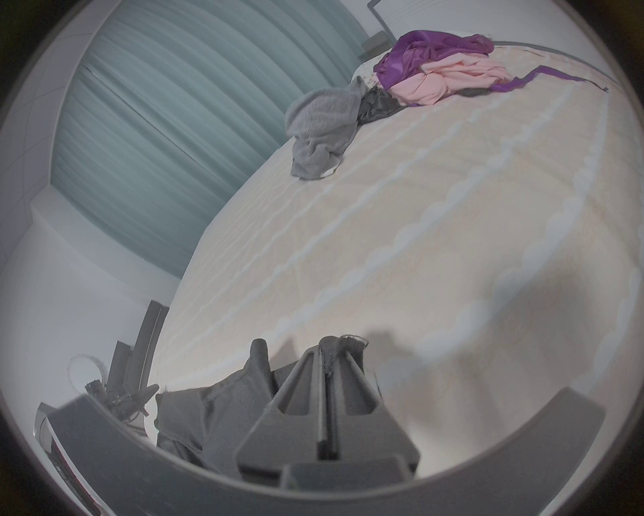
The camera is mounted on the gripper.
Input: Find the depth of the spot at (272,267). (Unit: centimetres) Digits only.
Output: 23.6
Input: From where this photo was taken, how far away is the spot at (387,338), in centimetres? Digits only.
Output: 10.3
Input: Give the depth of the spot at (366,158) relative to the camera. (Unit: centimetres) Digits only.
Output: 23.2
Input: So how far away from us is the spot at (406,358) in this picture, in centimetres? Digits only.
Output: 8.9
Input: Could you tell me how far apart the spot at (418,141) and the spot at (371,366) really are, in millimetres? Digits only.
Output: 247
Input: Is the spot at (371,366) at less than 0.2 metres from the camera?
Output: yes
